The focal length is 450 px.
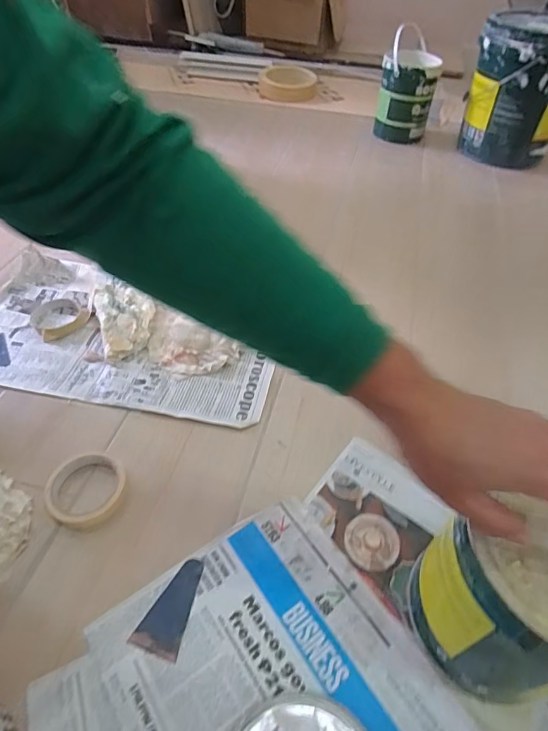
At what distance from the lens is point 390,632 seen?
18.64 inches

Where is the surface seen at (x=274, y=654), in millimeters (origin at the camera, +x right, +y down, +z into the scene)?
(2, 291, 456)

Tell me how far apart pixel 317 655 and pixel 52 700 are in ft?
0.833

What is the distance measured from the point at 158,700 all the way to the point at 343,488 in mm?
297

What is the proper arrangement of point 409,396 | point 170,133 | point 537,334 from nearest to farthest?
point 170,133 → point 409,396 → point 537,334

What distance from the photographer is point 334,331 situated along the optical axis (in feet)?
0.954

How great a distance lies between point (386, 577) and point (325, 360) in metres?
0.340

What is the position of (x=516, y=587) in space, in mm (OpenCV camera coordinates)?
(180, 164, 326)

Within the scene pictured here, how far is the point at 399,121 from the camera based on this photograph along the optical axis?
1322mm

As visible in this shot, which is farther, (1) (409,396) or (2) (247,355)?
(2) (247,355)

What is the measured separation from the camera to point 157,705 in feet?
1.414

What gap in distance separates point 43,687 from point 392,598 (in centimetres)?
35.8

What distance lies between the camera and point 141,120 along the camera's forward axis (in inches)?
9.43

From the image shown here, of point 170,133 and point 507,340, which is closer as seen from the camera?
point 170,133

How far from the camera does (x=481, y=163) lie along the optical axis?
1.299 meters

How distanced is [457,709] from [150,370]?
1.854 ft

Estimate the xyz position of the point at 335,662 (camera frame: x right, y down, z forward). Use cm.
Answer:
(6.3, 29.9, 45.4)

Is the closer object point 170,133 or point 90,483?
point 170,133

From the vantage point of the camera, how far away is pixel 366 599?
494 mm

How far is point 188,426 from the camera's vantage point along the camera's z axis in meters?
0.648

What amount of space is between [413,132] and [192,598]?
1.393 metres

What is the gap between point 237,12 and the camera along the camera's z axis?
197.7 cm

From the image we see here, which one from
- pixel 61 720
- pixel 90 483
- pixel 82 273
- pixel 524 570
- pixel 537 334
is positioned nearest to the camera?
pixel 524 570
